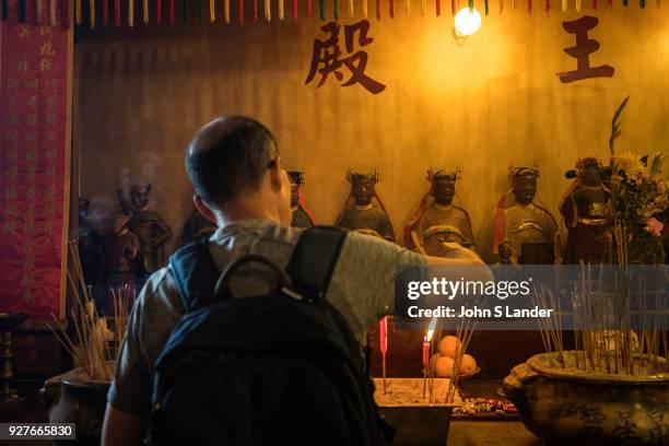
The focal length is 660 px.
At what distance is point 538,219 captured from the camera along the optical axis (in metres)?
5.34

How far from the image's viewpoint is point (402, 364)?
395 cm

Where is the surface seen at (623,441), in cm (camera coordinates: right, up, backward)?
(90, -68, -203)

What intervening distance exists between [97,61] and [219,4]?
119 cm

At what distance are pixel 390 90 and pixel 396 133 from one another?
39 centimetres

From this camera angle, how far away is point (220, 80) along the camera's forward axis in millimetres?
5820

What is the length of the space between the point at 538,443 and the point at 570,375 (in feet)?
1.66

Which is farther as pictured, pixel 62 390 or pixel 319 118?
pixel 319 118

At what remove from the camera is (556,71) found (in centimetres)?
578

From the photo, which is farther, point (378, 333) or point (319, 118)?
point (319, 118)

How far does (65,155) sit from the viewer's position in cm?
421

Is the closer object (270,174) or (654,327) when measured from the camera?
(270,174)

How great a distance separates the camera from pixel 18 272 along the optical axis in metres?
4.11

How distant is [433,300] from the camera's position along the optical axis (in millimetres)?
1222

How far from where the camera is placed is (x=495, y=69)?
19.1 feet

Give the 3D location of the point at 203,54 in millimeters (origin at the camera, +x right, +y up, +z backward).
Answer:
(-1163, 1504, -5836)

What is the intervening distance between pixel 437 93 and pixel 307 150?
1.26 meters

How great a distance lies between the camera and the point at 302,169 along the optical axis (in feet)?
19.1

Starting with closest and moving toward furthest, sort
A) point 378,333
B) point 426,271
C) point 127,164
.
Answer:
1. point 426,271
2. point 378,333
3. point 127,164

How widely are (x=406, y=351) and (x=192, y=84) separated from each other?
321cm

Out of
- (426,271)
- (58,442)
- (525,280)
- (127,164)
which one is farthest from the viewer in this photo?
(127,164)

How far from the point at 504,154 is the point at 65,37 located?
364 centimetres

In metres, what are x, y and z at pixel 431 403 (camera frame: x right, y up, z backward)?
(0.32, -0.60, -2.17)
